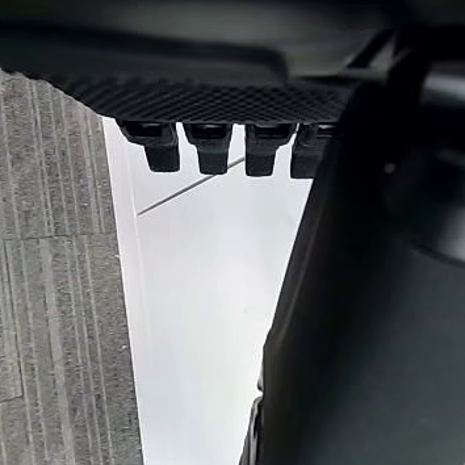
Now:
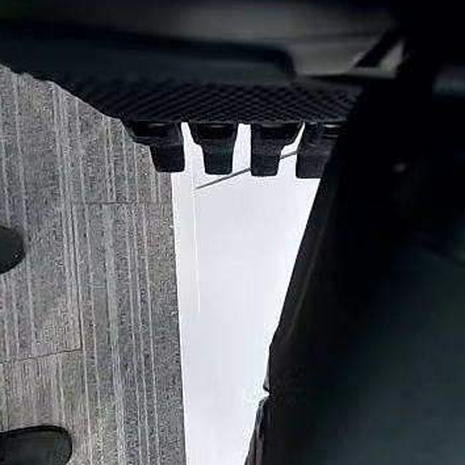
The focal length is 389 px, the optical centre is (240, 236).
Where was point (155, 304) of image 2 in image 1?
[104, 339]
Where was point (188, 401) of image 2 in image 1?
[146, 440]
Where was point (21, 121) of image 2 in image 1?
out of view
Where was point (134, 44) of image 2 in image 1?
on the gripper
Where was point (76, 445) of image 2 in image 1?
out of view
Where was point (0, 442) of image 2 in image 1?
out of view
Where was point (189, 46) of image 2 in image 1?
on the gripper
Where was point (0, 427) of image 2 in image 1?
out of view
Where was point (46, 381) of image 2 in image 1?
out of view
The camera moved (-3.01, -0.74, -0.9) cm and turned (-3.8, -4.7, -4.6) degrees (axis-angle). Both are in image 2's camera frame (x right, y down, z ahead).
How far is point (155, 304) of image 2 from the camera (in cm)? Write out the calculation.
Same point in image 1: (104, 339)
Lens distortion: small
With the camera's turn undone = (104, 339) rotated by (3.8, 4.7, 4.6) degrees = (134, 300)
Shift in x = 134 − 155 = -21 px
Pixels from centre = 134 − 240 = -106 px
Depth = (focal length × move right − pixels from centre × move ahead) ÷ shift = (389 × (-3.01) − (-106) × (-0.9)) ÷ (-21) = (-1170.89 − 95.4) ÷ (-21) = -1266.29 ÷ (-21) = 60.3 cm
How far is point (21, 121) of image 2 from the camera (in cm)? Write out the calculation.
Same point in image 1: out of view, so can't triangulate
Depth by eye ≈ 53.1 cm
